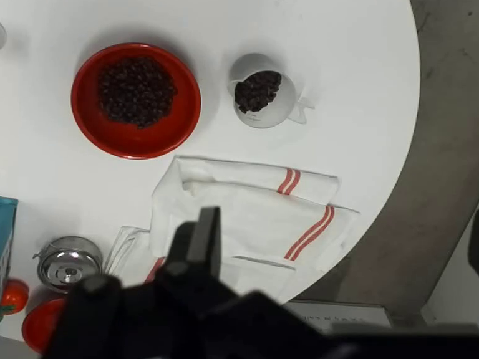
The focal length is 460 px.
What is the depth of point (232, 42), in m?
0.60
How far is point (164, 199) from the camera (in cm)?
71.5
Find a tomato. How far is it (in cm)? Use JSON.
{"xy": [14, 296], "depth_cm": 74.3}
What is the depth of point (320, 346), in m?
0.08
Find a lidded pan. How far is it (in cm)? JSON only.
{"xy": [70, 263], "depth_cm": 73.3}
